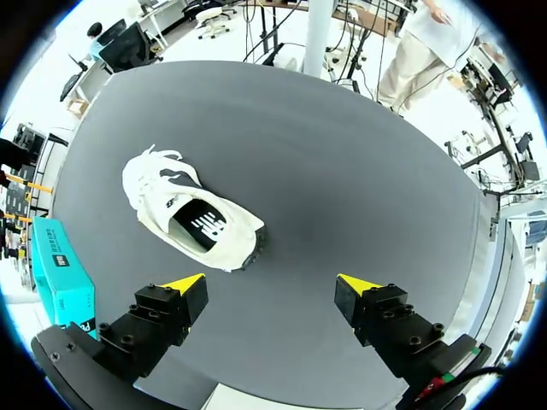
more distant: the spot at pixel (x=123, y=167) or the spot at pixel (x=321, y=287): the spot at pixel (x=123, y=167)
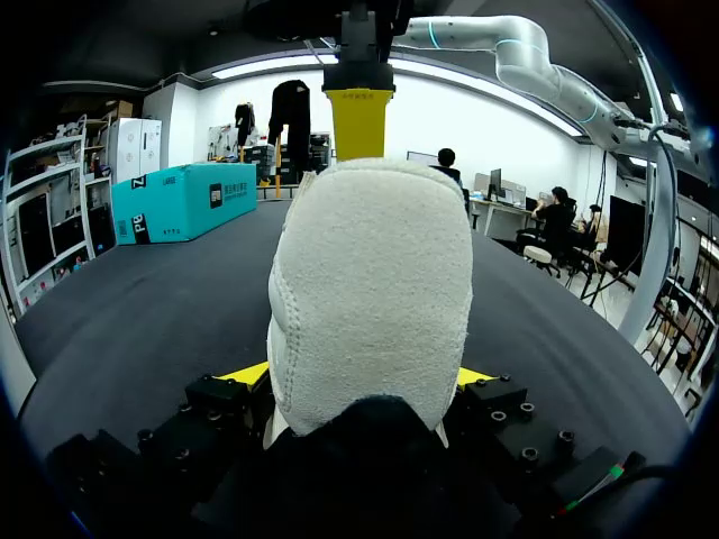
more distant: the shoe at (x=371, y=271) or the spot at pixel (x=508, y=320): the spot at pixel (x=508, y=320)
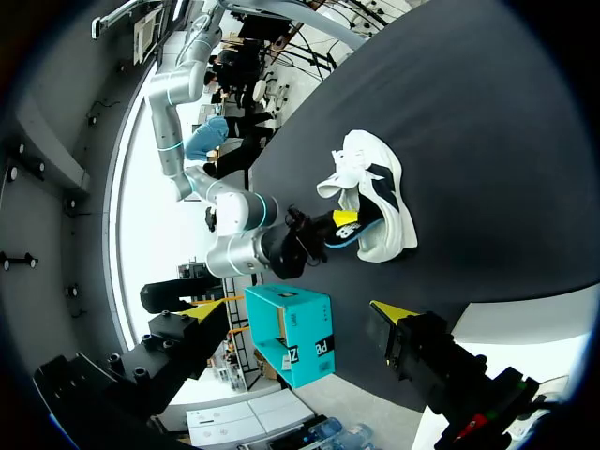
more distant: the spot at pixel (x=271, y=393) or the white shoe at (x=380, y=188): the spot at pixel (x=271, y=393)
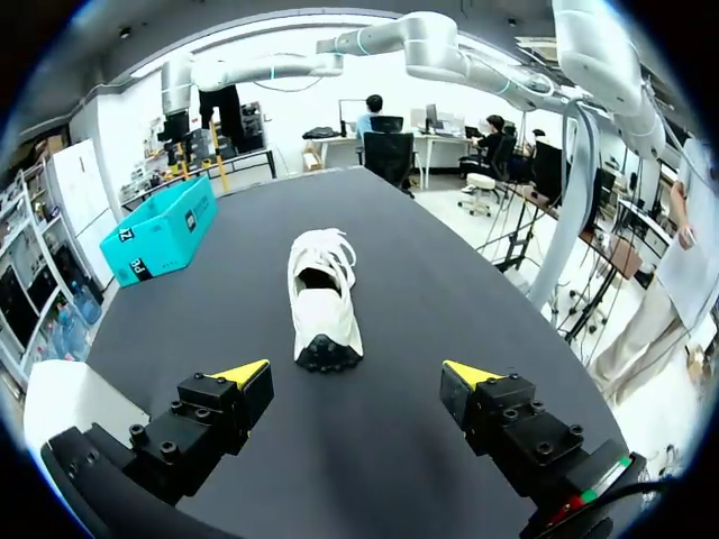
more distant: the shoe at (x=322, y=303) or the spot at pixel (x=288, y=129): the spot at pixel (x=288, y=129)
